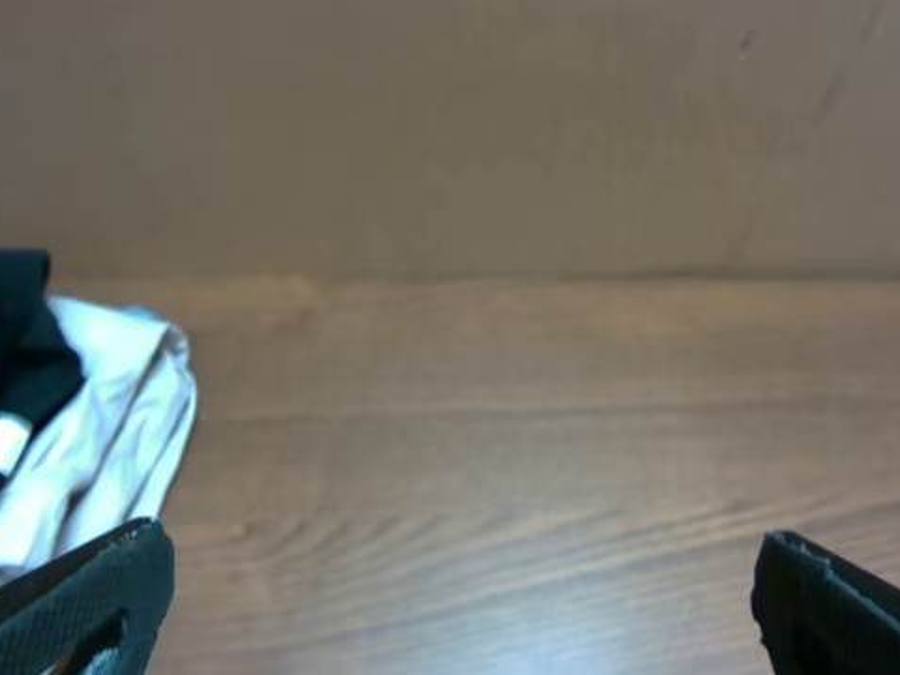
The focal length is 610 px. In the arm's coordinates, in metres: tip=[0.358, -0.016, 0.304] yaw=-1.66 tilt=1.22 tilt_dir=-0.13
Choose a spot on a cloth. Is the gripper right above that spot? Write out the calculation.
Cloth: pixel (94, 475)
Going straight down, the gripper lands: below the picture
Error right in the picture ≈ -0.206 m
Error up in the picture ≈ 0.156 m
Picture right, in the arm's axes = (cos(yaw), sin(yaw)) = (cos(-1.66), sin(-1.66)) = (-0.089, -0.996)
Picture up, in the arm's axes = (-sin(yaw), cos(yaw)) = (0.996, -0.089)
Move = error right * picture right + error up * picture up = -0.206 * (-0.089, -0.996) + 0.156 * (0.996, -0.089) = (0.174, 0.191) m
Target = tip + move = (0.358, -0.016) + (0.174, 0.191) = (0.532, 0.175) m
Length of the move = sqrt(0.174^2 + 0.191^2) = 0.258 m
Lined up (within 0.02 m)? 0.258 >= 0.02, so no
